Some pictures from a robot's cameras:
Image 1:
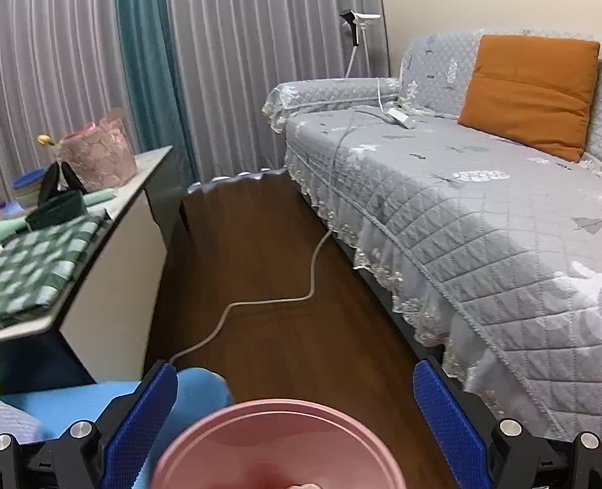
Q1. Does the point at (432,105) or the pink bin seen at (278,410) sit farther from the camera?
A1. The point at (432,105).

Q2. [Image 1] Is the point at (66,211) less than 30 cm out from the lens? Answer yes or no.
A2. No.

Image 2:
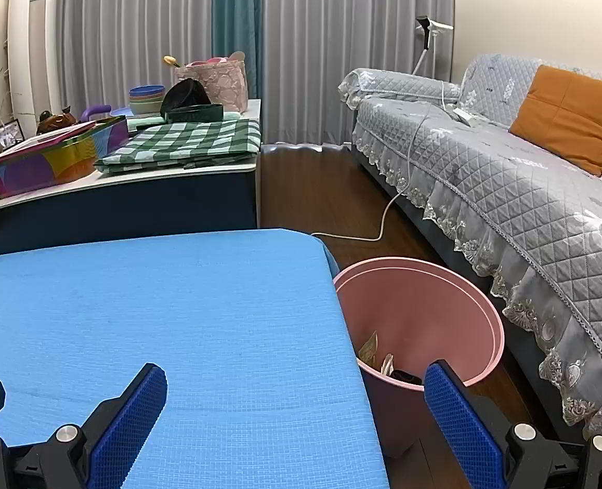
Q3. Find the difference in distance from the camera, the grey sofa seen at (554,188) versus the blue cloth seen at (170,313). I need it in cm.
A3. 14.8 cm.

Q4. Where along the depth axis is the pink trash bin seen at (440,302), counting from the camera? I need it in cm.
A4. 47.6 cm.

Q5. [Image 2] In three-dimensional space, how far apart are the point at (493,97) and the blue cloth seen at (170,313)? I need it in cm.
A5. 179.7 cm.

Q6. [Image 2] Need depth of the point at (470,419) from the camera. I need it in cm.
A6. 7.0 cm.

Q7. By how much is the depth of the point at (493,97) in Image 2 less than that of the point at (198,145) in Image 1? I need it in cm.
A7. 61.1 cm.

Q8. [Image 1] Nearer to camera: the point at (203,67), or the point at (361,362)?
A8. The point at (361,362).

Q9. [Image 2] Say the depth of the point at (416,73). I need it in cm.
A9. 197.8 cm.

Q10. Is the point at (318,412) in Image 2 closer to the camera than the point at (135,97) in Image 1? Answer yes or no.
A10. Yes.

